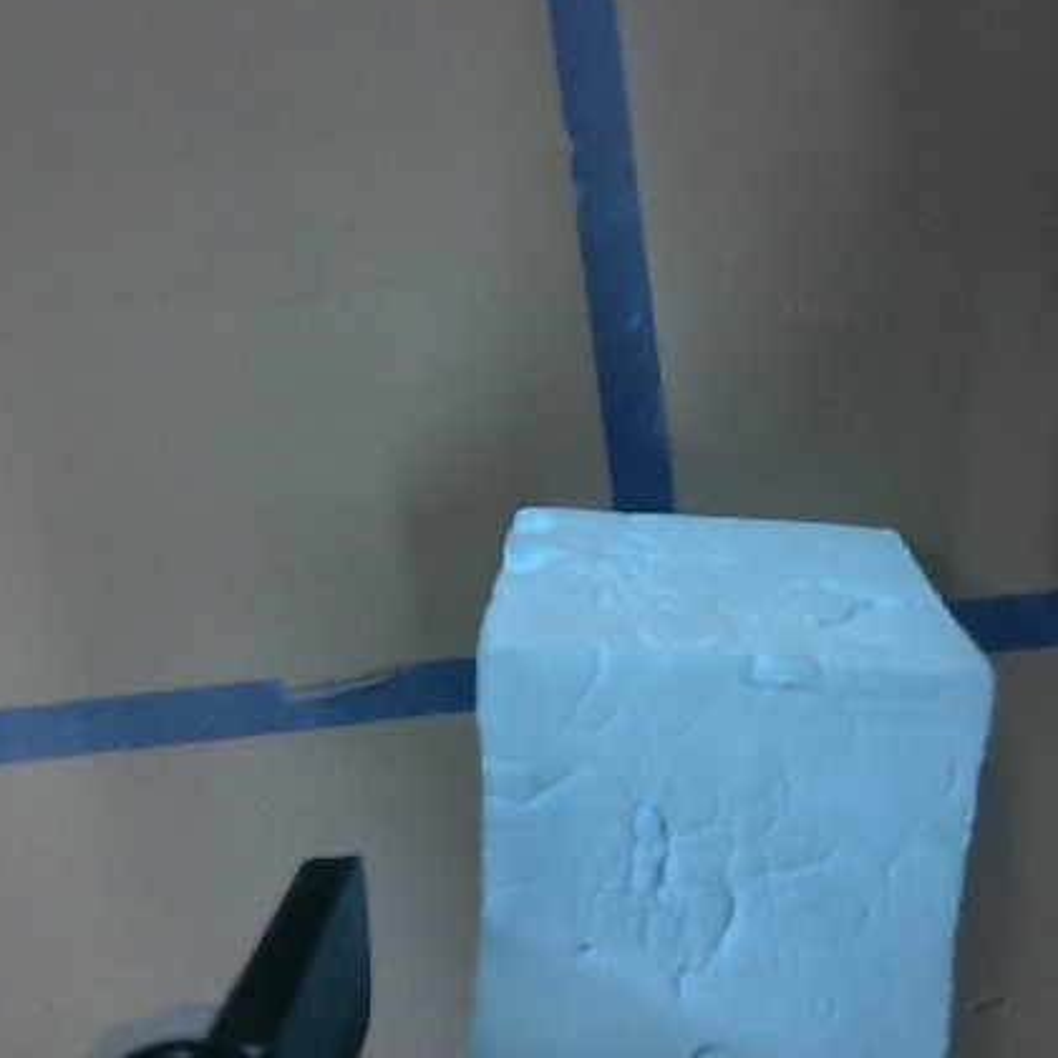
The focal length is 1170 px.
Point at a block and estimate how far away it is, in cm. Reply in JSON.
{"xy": [731, 711], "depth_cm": 13.3}
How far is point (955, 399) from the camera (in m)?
0.181
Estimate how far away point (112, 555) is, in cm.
18.9
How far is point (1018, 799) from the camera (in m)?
0.198
